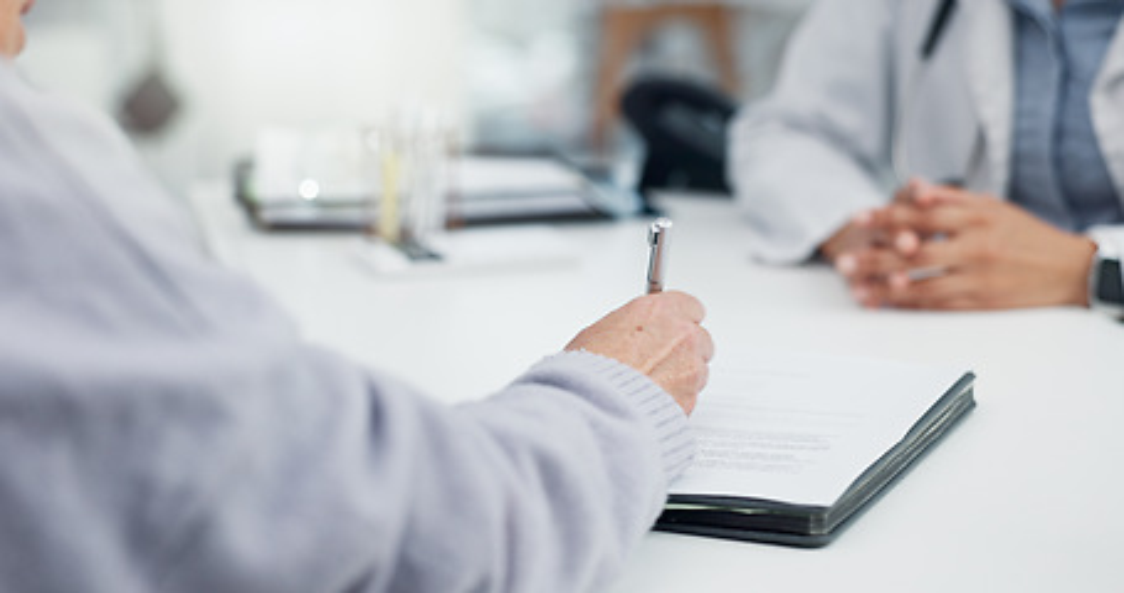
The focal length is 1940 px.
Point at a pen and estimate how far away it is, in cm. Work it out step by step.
Location: (658, 253)
Opposite edges: (653, 292), (660, 218)
Size in pixels = √((660 − 653)² + (292 − 218)²) = 74 px
Real size ≈ 4.8 cm
Distance from the camera = focal length × real size / size in pixels = 1940 × 4.8 / 74 = 125.8 cm
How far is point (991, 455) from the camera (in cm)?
123.6
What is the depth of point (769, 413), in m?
1.237
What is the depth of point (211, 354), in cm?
92.5
